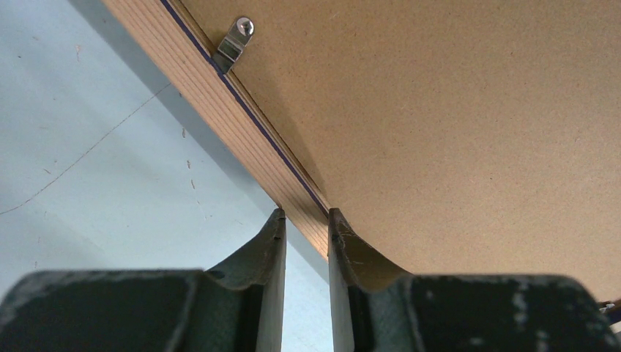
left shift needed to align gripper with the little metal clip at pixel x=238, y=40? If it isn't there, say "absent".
yes
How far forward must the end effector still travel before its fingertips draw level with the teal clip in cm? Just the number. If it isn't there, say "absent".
absent
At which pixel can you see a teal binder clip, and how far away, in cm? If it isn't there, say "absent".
absent
